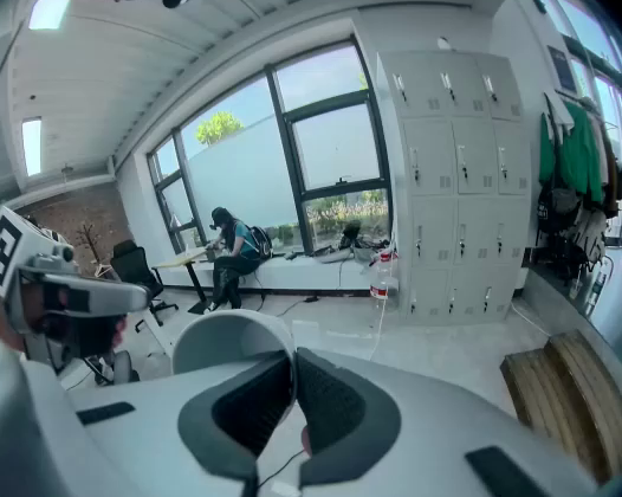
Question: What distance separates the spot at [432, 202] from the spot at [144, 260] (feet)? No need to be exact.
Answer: Looks like 10 feet.

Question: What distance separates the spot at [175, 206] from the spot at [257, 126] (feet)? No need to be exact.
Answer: Looks like 6 feet.

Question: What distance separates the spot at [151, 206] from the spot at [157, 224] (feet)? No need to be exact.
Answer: Looks like 1 foot.

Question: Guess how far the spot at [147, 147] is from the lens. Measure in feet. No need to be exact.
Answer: Around 6 feet.

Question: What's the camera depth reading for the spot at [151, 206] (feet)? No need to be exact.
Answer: I'd estimate 8 feet.

